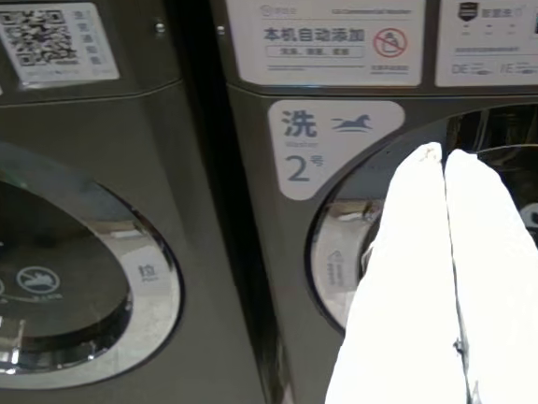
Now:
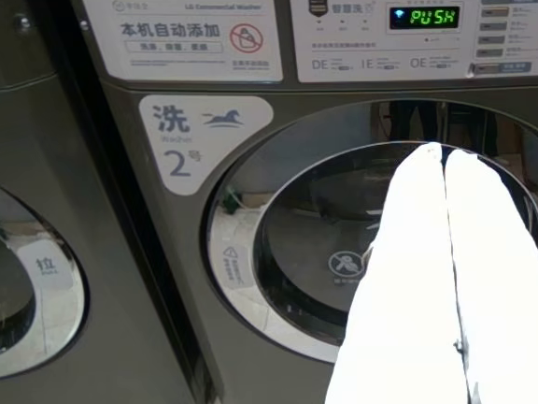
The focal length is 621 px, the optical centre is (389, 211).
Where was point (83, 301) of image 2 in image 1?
[178, 307]
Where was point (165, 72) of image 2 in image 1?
[302, 77]
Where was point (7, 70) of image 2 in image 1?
[141, 76]
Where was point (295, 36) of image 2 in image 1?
[440, 40]
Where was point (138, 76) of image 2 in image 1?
[273, 81]
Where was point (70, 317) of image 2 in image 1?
[163, 323]
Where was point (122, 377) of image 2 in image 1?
[204, 382]
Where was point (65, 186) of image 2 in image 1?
[178, 192]
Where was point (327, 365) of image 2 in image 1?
hidden
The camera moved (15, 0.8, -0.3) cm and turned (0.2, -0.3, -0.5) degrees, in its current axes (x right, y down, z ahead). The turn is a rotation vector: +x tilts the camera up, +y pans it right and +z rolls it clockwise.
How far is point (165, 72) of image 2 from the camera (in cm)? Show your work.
Match in image 1: (302, 77)
Lens distortion: small
With the camera's turn undone = (302, 77) rotated by (-0.2, 0.3, 0.5) degrees = (307, 79)
Disparity in x = 307 - 165 = 142 px
Pixels from centre = 307 - 389 = -82 px
Depth = (focal length × move right - pixels from centre × move ahead) / disparity = (621 × 15 - (-82) × (-0.3)) / 142 = (9315 - 24.6) / 142 = 9290.4 / 142 = 65.4 cm
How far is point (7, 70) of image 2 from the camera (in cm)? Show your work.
Match in image 1: (141, 76)
Lens distortion: small
With the camera's turn undone = (141, 76) rotated by (-0.2, 0.3, 0.5) degrees = (146, 76)
Disparity in x = 146 - 7 = 139 px
Pixels from centre = 146 - 389 = -243 px
Depth = (focal length × move right - pixels from centre × move ahead) / disparity = (621 × 15 - (-243) × (-0.3)) / 139 = (9315 - 72.9) / 139 = 9242.1 / 139 = 66.5 cm
